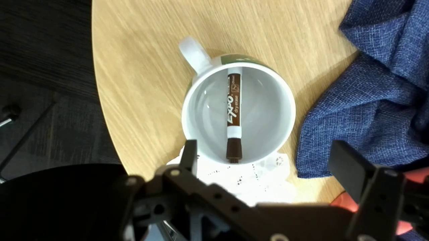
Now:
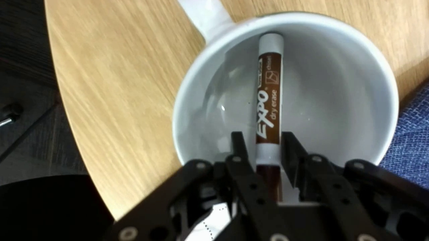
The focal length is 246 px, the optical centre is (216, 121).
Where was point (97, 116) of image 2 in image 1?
[124, 114]
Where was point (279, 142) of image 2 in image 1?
[239, 125]
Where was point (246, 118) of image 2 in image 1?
[221, 111]
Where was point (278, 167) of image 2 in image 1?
[239, 138]
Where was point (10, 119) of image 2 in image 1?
[10, 120]
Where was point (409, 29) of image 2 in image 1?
[318, 54]
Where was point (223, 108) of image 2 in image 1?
[208, 106]
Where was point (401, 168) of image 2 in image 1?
[325, 140]
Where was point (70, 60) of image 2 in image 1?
[108, 78]
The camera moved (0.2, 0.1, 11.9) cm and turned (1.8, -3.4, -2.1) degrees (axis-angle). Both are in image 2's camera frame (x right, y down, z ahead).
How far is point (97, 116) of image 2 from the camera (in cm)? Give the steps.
Same point in image 1: (124, 114)
Lens distortion: small
Corrected for the turn = (124, 114) rotated by (-1.8, 3.4, 2.1) degrees = (141, 119)
Shift in x = 141 - 97 = 44 px
Pixels from centre = 141 - 216 = -75 px
Depth = (focal length * move right - pixels from centre * move ahead) / shift = (246 * 0.2 - (-75) * 11.9) / 44 = (49.2 - (-892.5)) / 44 = 941.7 / 44 = 21.4 cm
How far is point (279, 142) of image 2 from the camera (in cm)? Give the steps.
Same point in image 1: (239, 125)
Lens distortion: small
Corrected for the turn = (239, 125) rotated by (-1.8, 3.4, 2.1) degrees = (254, 134)
Shift in x = 254 - 279 = -25 px
Pixels from centre = 254 - 216 = 38 px
Depth = (focal length * move right - pixels from centre * move ahead) / shift = (246 * 0.2 - 38 * 11.9) / (-25) = (49.2 - 452.2) / (-25) = -403 / (-25) = 16.1 cm
